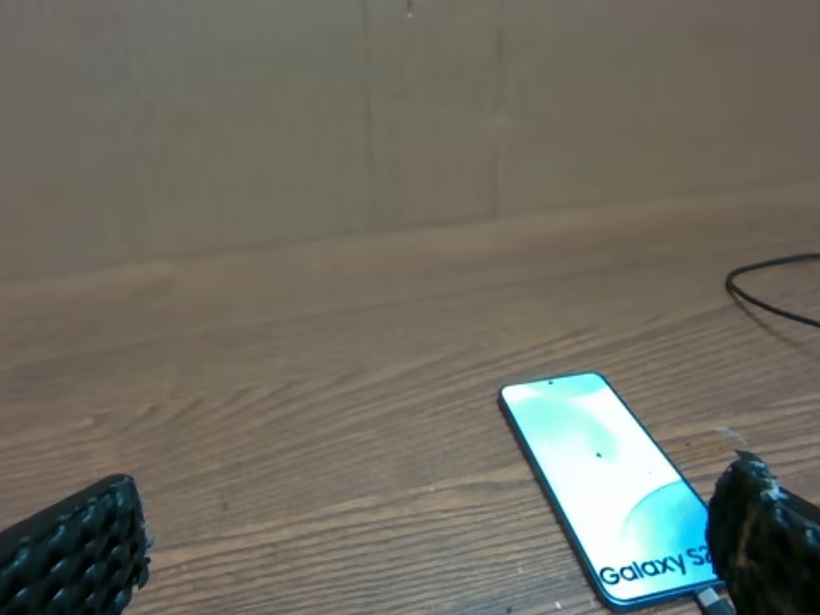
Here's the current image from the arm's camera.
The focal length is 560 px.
(1) Please state the horizontal and vertical adjustment that aligns the gripper's axis with the phone located at x=629, y=506. Use centimetres. Reply in plain English.
Solution: Slide 11.4 centimetres to the right and 14.8 centimetres down.
